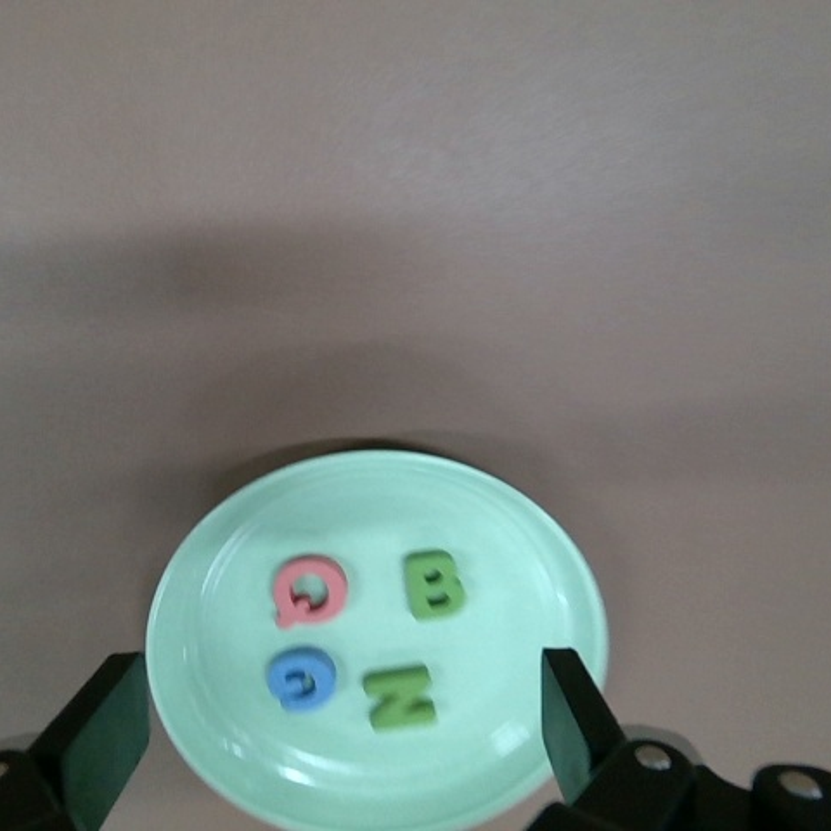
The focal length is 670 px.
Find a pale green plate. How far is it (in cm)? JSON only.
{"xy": [317, 769], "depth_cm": 32.3}
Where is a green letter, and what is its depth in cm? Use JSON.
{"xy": [402, 708], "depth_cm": 31.2}
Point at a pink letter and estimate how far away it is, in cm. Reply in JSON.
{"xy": [293, 606], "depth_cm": 29.6}
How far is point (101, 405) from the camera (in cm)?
27.9
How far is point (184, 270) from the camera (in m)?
0.265
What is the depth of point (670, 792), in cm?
9.6
